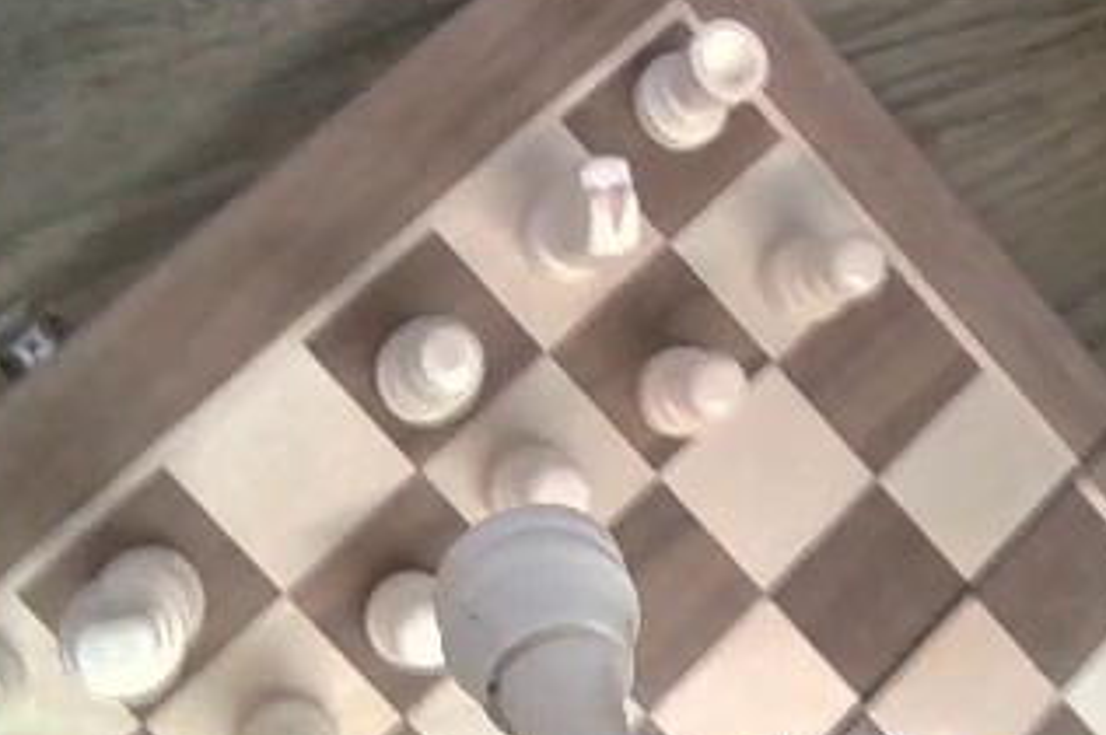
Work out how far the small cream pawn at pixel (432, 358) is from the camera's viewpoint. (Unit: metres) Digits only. 0.232
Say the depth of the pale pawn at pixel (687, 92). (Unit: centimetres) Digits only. 23.8
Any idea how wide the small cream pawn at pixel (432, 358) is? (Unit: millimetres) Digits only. 19
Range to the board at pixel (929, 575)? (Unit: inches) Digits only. 10.3
